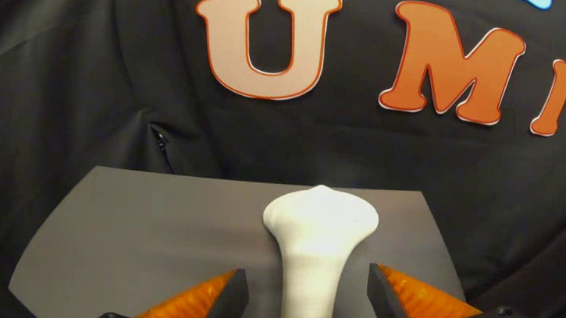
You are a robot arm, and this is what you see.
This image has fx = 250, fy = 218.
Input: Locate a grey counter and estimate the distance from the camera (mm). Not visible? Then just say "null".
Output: (129, 231), 241 millimeters
